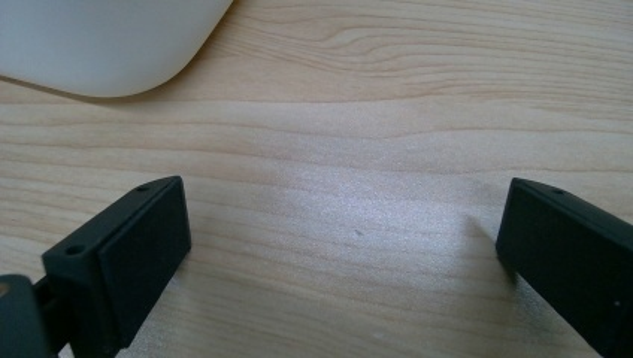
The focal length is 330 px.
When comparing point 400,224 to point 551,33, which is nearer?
point 400,224

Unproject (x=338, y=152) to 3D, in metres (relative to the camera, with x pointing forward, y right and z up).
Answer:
(0.110, 0.008, 0.009)

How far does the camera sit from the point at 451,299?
0.09m

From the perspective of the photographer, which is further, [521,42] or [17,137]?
[521,42]

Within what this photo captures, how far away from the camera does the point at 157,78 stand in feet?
0.36

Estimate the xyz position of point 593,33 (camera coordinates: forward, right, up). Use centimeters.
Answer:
(13.6, 11.7, 6.1)

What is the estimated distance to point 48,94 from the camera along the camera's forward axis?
0.12m

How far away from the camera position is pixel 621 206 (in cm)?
10.3

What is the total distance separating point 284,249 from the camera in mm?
96

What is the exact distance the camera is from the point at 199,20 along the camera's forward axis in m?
0.12

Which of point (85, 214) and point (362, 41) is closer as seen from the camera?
point (85, 214)

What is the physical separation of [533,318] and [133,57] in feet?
0.46

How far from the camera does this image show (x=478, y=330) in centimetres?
8.7

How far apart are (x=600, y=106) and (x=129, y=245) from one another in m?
0.16

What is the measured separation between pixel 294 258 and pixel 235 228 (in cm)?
2.0

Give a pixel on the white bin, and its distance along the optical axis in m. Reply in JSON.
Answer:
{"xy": [96, 45], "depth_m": 0.094}

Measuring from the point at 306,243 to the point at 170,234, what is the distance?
0.124ft

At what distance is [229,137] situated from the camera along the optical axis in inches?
4.42
